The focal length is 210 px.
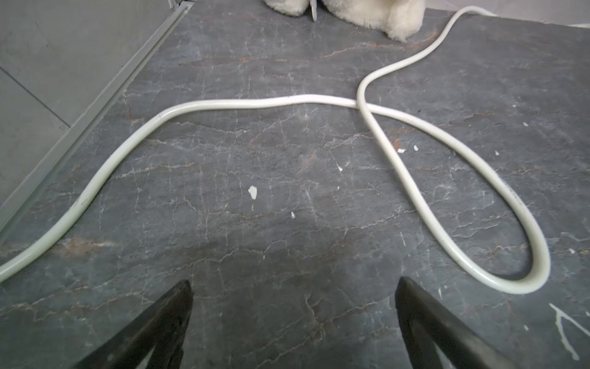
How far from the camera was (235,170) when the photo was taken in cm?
16.4

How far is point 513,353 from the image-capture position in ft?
0.372

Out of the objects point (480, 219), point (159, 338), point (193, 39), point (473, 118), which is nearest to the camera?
point (159, 338)

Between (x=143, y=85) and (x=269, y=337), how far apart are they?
240 mm

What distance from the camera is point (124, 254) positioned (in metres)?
0.131

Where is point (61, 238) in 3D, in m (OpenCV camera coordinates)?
(-0.152, 0.038, 0.135)

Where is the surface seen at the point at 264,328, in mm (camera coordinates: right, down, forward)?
(-17, 79, 115)

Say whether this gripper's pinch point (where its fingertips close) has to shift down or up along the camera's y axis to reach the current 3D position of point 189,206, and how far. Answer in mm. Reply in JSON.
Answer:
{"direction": "up", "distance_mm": 30}

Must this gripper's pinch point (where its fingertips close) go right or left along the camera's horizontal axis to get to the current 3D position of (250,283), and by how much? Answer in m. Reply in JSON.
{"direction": "left", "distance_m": 0.027}

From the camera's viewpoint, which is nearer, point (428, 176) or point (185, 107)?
point (428, 176)

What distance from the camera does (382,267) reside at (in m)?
0.133

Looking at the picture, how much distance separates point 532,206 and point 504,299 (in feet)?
0.260

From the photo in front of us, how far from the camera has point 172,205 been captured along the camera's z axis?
0.148 meters

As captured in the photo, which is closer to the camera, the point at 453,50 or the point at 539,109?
the point at 539,109

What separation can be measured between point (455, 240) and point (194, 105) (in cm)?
23.5

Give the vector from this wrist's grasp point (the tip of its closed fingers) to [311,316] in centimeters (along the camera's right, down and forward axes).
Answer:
(1.0, 2.5, 2.3)

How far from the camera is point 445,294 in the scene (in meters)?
0.126

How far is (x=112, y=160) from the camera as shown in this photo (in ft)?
0.527

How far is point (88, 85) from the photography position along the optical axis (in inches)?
10.01

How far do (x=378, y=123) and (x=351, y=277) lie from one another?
132mm

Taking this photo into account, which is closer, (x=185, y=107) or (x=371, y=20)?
(x=185, y=107)

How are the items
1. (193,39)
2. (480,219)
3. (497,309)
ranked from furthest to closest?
(193,39), (480,219), (497,309)

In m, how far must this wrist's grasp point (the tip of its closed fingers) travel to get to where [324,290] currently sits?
0.038

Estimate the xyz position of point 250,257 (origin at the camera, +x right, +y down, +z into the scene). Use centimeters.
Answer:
(-2.8, 4.9, 13.3)

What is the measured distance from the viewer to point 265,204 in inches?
5.93

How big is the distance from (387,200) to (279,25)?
25.5cm

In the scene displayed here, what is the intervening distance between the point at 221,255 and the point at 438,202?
16.0 centimetres
